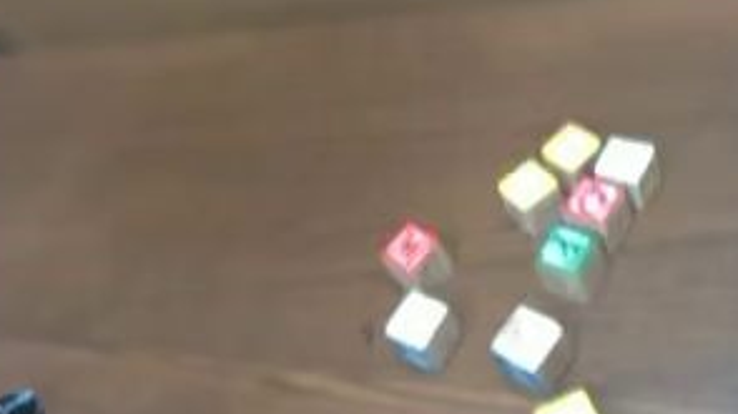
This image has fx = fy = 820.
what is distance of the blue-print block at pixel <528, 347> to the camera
approx. 44.8 cm

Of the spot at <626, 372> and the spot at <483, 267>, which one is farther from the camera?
the spot at <483, 267>

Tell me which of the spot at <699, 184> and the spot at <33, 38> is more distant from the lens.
the spot at <33, 38>

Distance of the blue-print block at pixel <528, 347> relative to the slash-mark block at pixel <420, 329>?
approx. 6.8 cm

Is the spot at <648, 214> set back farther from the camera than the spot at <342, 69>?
no

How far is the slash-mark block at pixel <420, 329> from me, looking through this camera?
approx. 48.5 cm

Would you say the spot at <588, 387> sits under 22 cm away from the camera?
no

